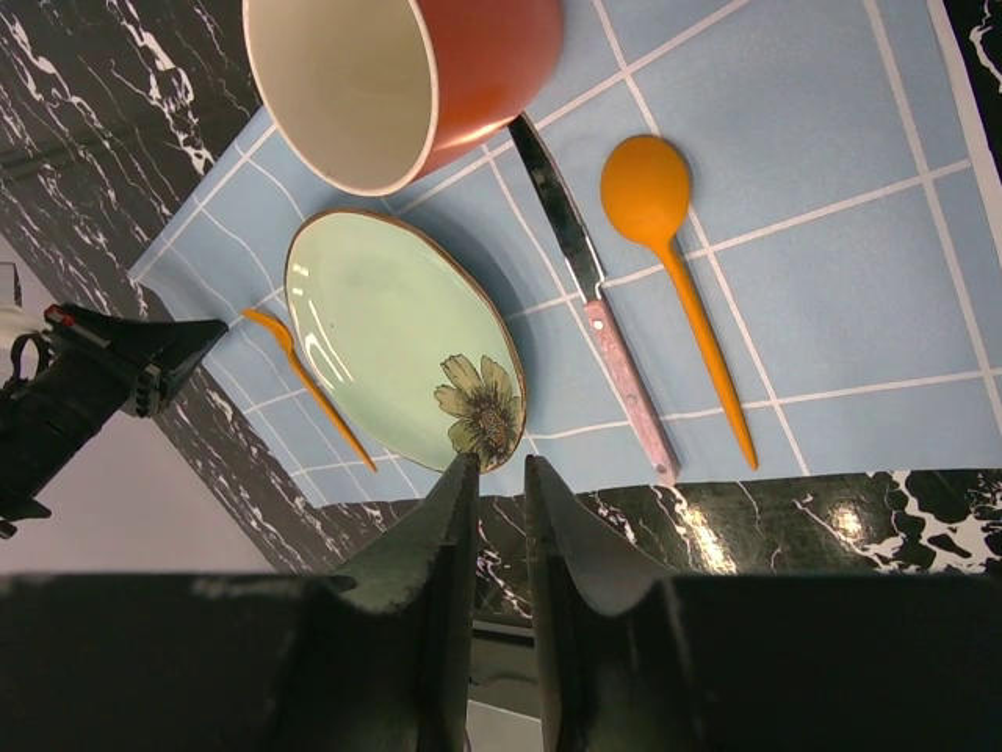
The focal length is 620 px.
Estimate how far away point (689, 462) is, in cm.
34.5
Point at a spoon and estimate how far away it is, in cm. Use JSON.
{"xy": [645, 176], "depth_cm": 25.3}
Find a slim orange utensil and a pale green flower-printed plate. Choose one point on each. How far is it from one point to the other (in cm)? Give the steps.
Slim orange utensil: at (273, 325), depth ≈ 50.5 cm
Pale green flower-printed plate: at (404, 340), depth ≈ 41.4 cm
Difference across the image ≈ 12.6 cm
Depth difference = 50.5 - 41.4 = 9.1 cm
Distance = √(difference across the image² + depth difference²) = √(12.6² + 9.1²) = 15.5 cm
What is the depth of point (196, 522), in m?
0.896
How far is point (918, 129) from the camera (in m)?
0.206
